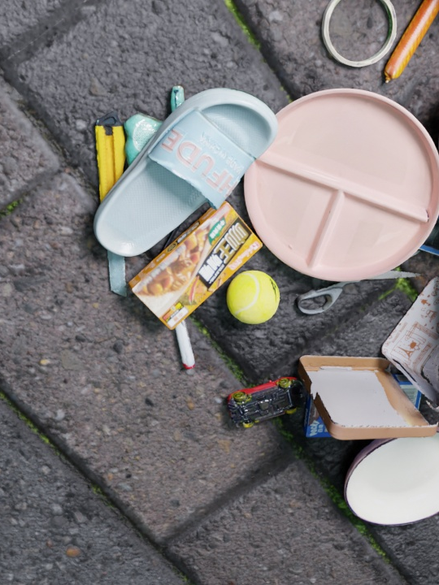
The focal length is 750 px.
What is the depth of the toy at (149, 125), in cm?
84.2
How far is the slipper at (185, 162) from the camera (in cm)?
82.1
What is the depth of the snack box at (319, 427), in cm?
102.0
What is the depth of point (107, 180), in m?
0.86
